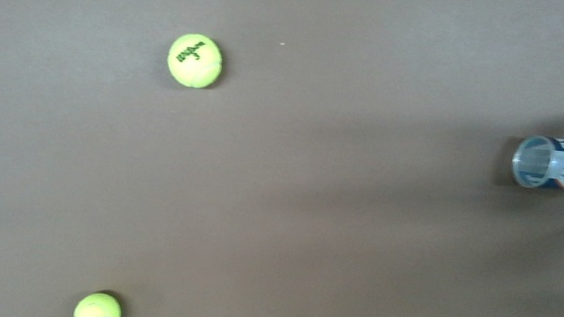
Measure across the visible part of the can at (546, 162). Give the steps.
Actual size ~ 7.1 cm
Edge pixels: (545, 186), (549, 137)
Size in the image = sqrt((549 - 545)**2 + (186 - 137)**2) = 49 px
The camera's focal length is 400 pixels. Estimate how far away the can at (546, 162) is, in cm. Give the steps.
Depth = focal length * actual size / size in the image = 400 * 7.1 / 49 = 58.0 cm
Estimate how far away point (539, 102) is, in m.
0.587
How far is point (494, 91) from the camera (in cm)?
58.1
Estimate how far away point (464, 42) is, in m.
0.560
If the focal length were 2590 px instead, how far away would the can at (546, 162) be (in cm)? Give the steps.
Depth = focal length * actual size / size in the image = 2590 * 7.1 / 49 = 375.3 cm
